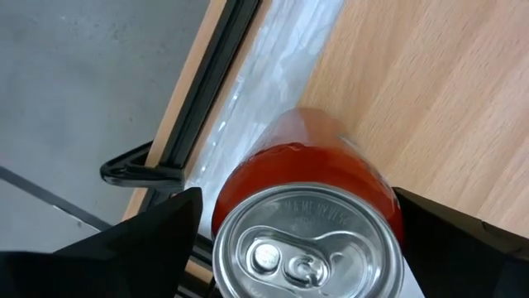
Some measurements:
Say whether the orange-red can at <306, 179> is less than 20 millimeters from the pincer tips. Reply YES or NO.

NO

